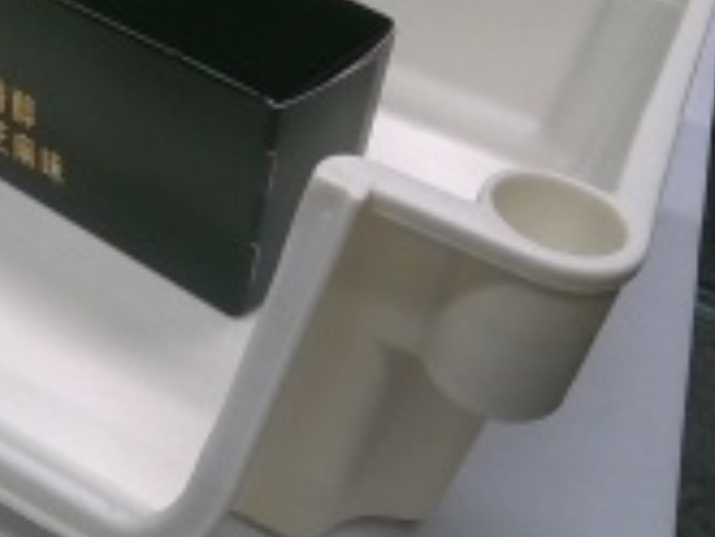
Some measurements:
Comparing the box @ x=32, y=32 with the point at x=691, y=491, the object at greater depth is the point at x=691, y=491.
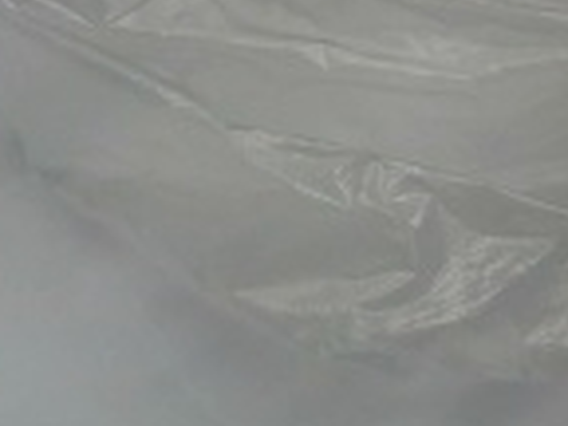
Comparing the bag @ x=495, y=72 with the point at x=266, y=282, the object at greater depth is the bag @ x=495, y=72.
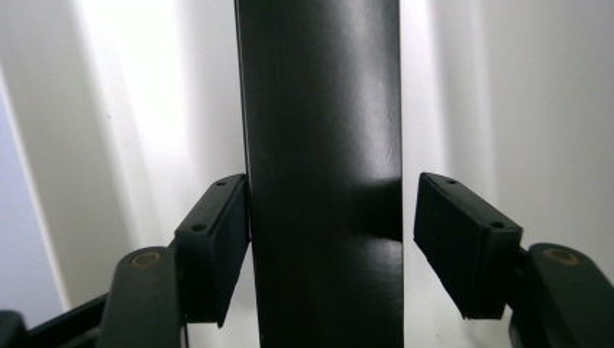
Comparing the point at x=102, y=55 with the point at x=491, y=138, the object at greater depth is the point at x=491, y=138.
